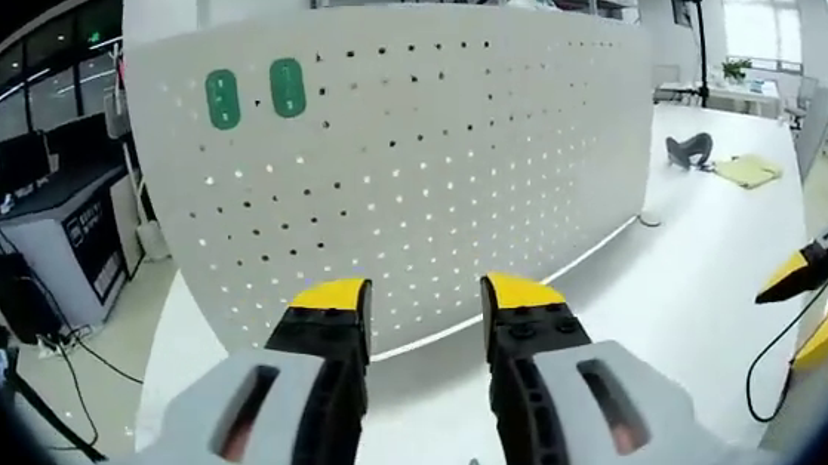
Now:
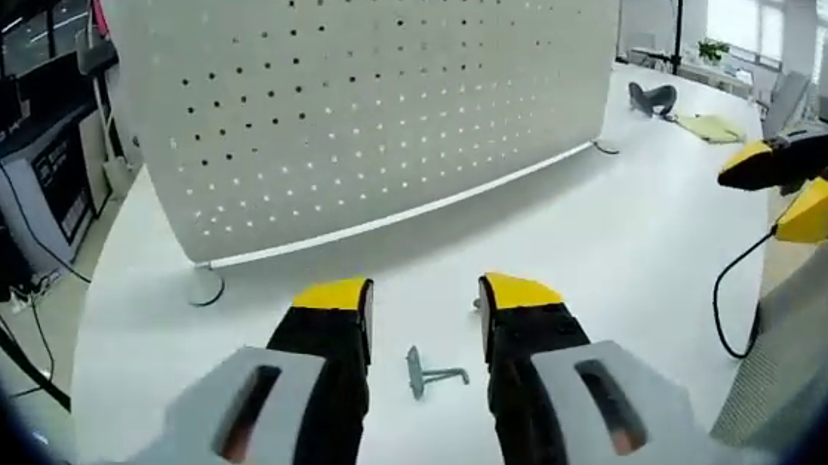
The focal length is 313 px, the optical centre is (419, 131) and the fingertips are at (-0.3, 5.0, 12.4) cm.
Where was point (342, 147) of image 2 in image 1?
[383, 267]
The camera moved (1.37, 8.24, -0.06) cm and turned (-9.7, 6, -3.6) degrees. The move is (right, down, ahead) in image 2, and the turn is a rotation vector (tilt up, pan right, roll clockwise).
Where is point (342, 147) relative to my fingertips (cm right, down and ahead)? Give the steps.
Same point in image 1: (383, 267)
Lens distortion: too large to triangulate
Depth ≈ 30.8 cm
Right of the camera = (x - centre x) · depth / focal length = (342 - 419) · 30.8 / 313 = -7.6 cm
Down from the camera = (y - centre y) · depth / focal length = (147 - 131) · 30.8 / 313 = 1.6 cm
From the fingertips = (right, down, depth) - fingertips = (-7.6, 1.6, 30.8) - (-0.3, 5.0, 12.4) = (-7.3, -3.4, 18.4) cm
Would closing now pinch that exact spot? no
